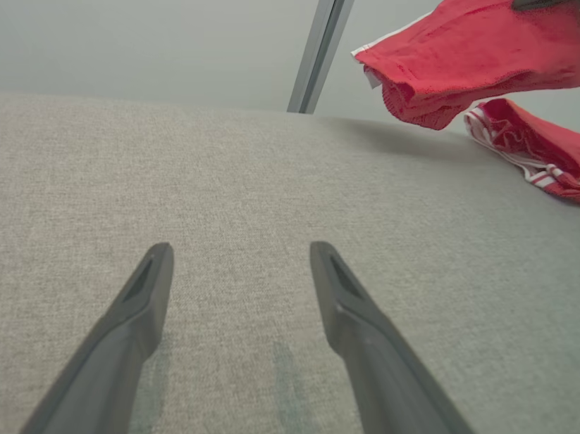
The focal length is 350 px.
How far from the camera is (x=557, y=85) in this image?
29.1cm

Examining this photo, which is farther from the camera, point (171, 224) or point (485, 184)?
point (485, 184)

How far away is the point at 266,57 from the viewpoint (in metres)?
0.62

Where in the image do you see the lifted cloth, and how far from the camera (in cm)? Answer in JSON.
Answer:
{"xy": [574, 163], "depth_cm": 35.0}

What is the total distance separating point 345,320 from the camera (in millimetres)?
79

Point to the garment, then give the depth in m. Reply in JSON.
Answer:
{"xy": [488, 43], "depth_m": 0.287}

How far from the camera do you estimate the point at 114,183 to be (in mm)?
190

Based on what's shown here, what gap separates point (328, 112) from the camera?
75.7 cm

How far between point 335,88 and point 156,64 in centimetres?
35.7

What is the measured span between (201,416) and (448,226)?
0.20 m

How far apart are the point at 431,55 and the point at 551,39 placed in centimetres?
8.4

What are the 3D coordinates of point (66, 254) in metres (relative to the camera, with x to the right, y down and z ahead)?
(-0.099, 0.017, 0.143)

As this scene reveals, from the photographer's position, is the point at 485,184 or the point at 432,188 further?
the point at 485,184

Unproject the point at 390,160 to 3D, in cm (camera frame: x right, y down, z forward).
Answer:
(8.6, -4.9, 31.2)

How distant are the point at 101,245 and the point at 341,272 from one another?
0.12 m

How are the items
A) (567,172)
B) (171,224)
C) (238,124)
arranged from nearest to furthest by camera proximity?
1. (171,224)
2. (238,124)
3. (567,172)

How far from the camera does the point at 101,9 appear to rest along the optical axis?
0.49 metres

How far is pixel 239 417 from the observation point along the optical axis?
4.49 inches

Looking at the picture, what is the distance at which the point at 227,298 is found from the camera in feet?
0.49
